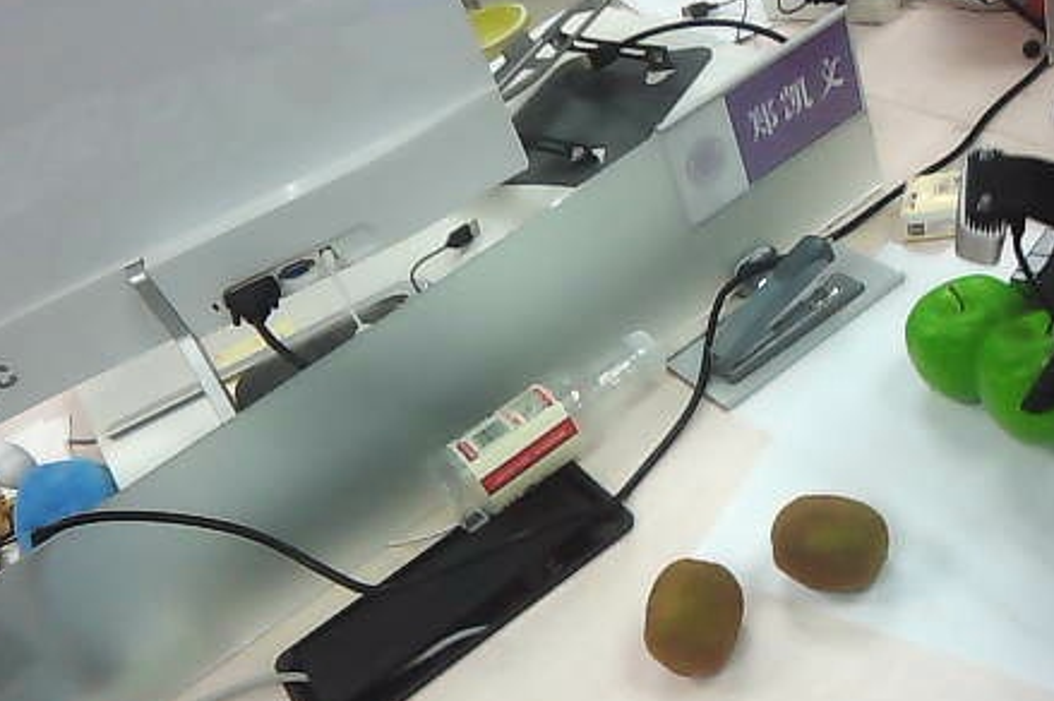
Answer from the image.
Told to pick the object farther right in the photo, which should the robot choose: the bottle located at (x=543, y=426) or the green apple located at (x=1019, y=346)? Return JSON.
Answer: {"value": "the green apple"}
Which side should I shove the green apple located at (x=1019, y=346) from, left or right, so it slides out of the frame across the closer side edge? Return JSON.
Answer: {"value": "left"}
